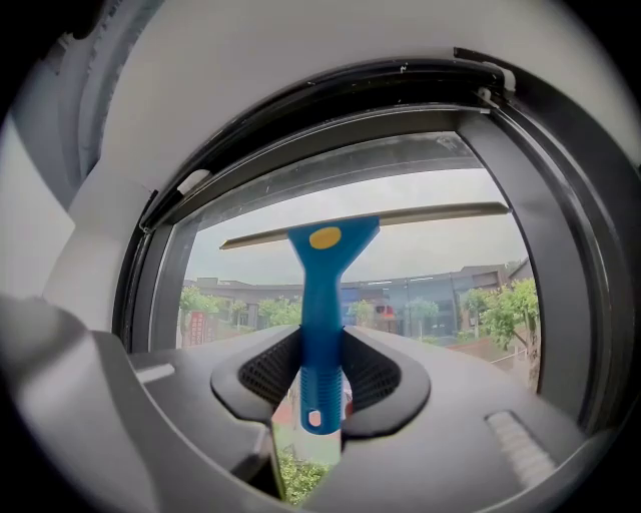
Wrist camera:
Input: Find the squeegee handle and give the pixel. Answer "missing" if you can't see it.
Output: (319, 341)
Input: Distance from camera to the surface at (325, 287): does it exceed 20 cm?
Output: no
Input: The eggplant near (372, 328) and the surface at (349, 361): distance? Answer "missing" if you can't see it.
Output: missing
